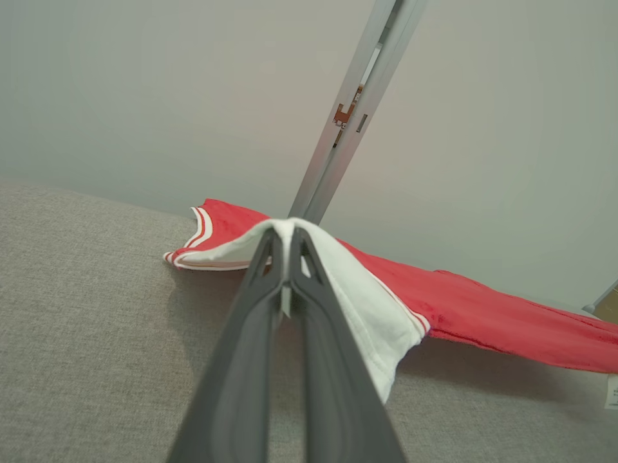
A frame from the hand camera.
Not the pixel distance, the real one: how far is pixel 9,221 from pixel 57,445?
7.3 in or so.
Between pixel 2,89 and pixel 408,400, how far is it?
~27.6 in
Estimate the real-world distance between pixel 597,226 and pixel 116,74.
Best guess: 45.7 in.
